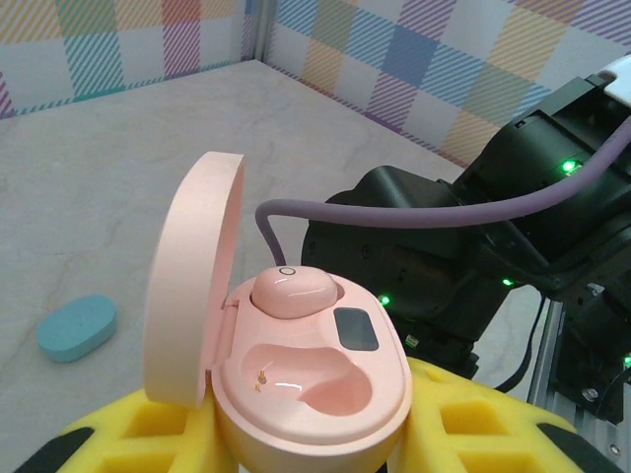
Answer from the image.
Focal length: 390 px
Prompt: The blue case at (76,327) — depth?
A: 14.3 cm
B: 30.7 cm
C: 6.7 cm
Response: B

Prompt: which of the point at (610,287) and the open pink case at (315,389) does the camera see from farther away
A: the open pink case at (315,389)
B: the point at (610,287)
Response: B

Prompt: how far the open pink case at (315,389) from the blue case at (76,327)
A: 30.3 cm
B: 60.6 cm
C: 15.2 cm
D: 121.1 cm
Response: A

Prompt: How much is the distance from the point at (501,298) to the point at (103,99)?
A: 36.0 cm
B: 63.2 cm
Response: B

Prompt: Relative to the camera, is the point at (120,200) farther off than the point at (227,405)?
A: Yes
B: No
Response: A

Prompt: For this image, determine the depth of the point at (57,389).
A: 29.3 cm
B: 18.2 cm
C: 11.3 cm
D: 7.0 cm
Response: A

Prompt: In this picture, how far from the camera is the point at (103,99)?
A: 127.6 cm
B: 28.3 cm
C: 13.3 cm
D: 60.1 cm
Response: D

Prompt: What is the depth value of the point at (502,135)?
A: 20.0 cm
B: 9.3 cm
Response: A

